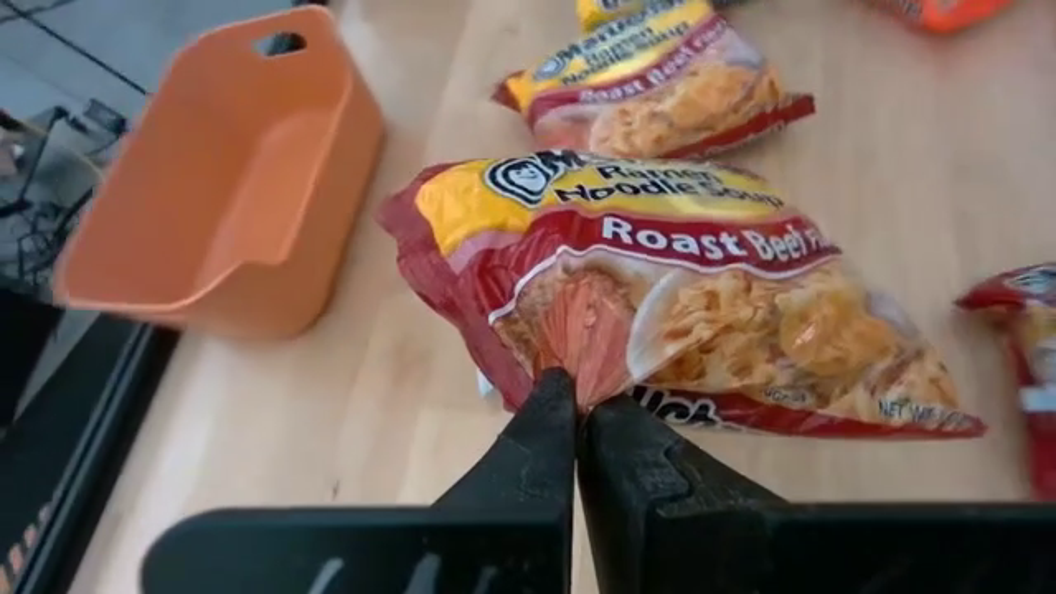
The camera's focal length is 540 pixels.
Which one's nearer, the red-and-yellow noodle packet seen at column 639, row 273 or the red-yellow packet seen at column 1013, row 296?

red-and-yellow noodle packet

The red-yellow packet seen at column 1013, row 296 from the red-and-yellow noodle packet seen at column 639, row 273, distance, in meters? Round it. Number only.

0.16

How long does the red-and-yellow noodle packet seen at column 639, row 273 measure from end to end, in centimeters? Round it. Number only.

13

